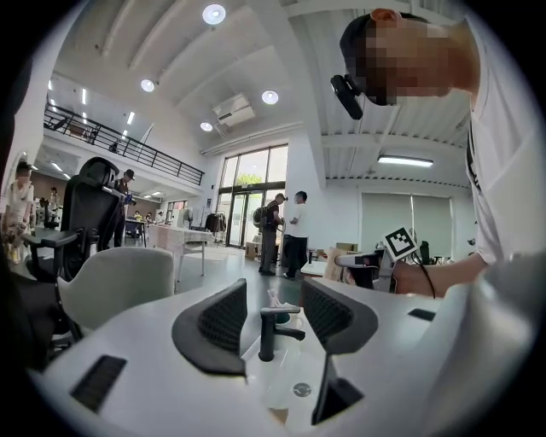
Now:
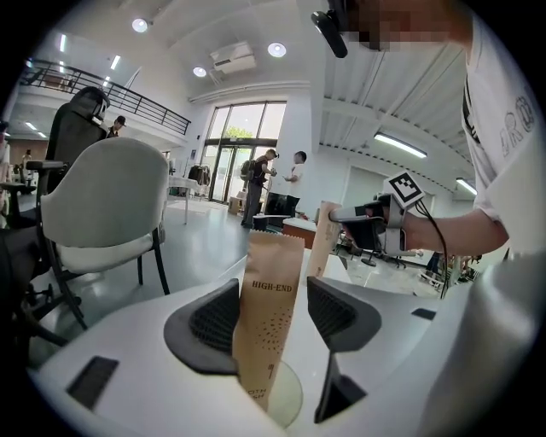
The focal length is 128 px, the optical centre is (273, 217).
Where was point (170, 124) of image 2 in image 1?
[185, 176]
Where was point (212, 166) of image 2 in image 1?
[227, 213]
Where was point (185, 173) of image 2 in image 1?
[202, 221]
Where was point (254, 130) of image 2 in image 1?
[263, 174]
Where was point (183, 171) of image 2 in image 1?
[200, 219]
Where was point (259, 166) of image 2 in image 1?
[271, 212]
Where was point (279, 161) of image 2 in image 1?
[288, 204]
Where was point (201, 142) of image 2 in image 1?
[215, 191]
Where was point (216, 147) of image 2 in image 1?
[229, 194]
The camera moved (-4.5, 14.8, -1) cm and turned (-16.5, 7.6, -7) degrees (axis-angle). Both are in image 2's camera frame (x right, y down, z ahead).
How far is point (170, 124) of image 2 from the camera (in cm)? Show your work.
Same point in image 1: (185, 176)
Lens distortion: too large to triangulate
Estimated depth ≈ 391.6 cm
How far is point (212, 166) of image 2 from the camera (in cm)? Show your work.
Same point in image 1: (227, 213)
Lens distortion: small
Corrected for the turn = (227, 213) rotated by (16.5, -7.6, 7) degrees = (206, 166)
Shift in x = 206 − 212 = -6 px, too small to triangulate
Estimated depth ≈ 486.0 cm
